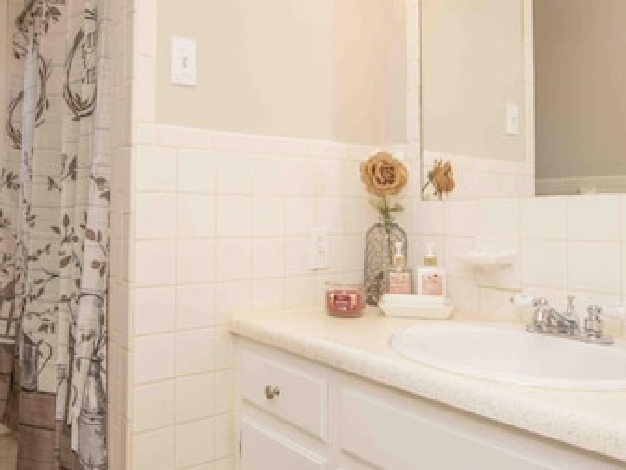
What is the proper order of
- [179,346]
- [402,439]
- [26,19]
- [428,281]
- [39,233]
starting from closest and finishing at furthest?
[402,439] < [179,346] < [428,281] < [39,233] < [26,19]

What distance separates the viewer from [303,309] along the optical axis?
1490 millimetres

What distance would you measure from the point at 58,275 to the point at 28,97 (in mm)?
874

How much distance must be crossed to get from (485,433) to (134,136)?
0.92m

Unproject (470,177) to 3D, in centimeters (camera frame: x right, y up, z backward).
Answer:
(43, 17, -154)

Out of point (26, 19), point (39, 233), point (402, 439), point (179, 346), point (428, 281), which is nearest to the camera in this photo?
point (402, 439)

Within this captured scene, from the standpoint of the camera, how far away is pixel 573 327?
4.03 feet

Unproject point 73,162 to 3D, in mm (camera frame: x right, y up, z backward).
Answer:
(-801, 241, -1600)

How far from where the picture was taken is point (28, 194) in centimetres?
193

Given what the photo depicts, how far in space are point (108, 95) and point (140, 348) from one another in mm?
681

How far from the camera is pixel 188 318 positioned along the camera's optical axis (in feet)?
4.19

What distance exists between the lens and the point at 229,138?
52.7 inches

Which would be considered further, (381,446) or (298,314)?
(298,314)

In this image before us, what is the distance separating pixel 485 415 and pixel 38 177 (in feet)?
5.78

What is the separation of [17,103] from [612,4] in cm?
232

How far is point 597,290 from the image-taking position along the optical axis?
1.29m

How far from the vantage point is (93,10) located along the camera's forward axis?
147 cm

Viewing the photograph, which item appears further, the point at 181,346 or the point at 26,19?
the point at 26,19

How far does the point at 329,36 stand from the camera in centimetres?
157

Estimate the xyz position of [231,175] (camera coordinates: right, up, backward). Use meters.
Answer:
(-0.22, 0.16, -1.34)

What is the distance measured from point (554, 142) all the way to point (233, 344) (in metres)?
0.96

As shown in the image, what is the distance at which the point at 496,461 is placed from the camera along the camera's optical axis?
851 millimetres

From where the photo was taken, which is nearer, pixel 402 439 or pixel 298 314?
pixel 402 439
